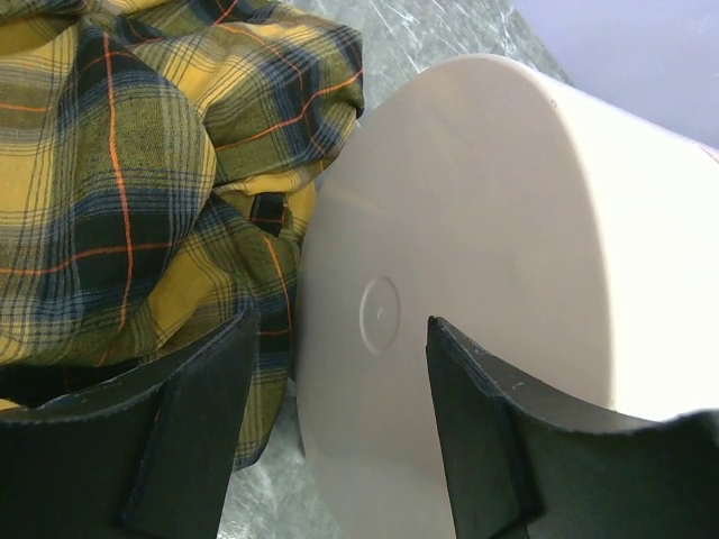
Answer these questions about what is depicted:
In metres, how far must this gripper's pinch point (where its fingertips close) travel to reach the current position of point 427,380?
0.05

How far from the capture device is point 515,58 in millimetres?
579

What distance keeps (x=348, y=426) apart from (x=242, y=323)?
11.5 cm

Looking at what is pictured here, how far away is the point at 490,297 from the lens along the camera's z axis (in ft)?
0.49

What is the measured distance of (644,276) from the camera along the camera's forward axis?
0.12 metres

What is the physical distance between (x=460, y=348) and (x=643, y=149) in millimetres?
101

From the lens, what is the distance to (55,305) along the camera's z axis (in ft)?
0.54

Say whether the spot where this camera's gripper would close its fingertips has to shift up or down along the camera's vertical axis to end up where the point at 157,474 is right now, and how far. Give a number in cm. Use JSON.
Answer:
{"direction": "down", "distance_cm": 1.9}

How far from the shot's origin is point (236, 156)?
27.0 cm

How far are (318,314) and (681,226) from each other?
18.1 cm

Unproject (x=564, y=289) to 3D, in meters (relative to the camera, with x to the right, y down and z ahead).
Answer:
(0.059, 0.005, 0.126)

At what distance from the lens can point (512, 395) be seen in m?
0.08

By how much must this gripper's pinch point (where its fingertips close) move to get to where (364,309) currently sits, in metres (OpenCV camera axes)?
(0.009, 0.001, 0.069)

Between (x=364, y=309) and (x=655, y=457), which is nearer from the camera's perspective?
(x=655, y=457)

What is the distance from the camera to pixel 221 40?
0.26 meters

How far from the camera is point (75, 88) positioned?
210mm

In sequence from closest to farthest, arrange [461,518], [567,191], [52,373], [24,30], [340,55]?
[461,518] < [567,191] < [52,373] < [24,30] < [340,55]

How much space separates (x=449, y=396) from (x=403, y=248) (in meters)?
0.09

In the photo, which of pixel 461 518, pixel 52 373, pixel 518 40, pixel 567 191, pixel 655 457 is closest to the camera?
pixel 655 457

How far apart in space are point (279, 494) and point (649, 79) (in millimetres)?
698

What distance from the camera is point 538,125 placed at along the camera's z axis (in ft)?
0.46

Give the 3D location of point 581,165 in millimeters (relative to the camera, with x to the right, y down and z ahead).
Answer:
(65, -31, 128)

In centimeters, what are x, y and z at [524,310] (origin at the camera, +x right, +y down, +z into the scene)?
(5.2, 1.2, 13.6)

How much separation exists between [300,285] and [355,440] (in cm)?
10.8

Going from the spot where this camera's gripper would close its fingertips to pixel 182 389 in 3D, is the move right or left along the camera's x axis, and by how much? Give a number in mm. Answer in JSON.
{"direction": "left", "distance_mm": 30}

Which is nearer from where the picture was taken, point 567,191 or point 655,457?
point 655,457

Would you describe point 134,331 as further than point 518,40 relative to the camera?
No
